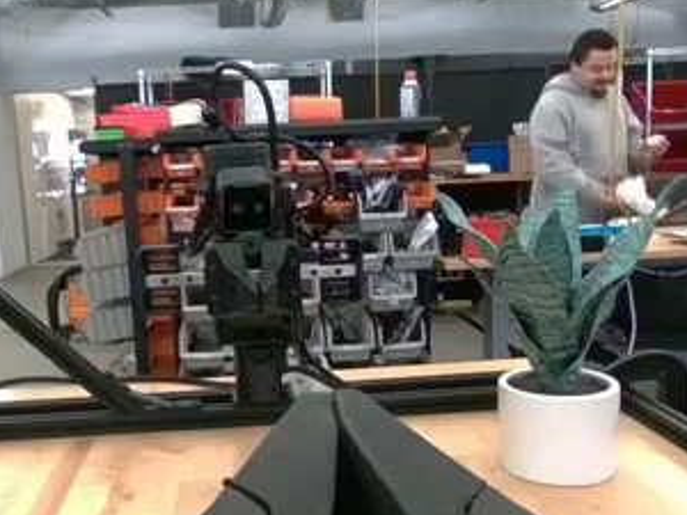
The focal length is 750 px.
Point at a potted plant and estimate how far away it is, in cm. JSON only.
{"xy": [555, 394], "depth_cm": 61.0}
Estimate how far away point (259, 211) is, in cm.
61.9
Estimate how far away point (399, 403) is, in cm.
77.6
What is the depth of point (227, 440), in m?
0.735
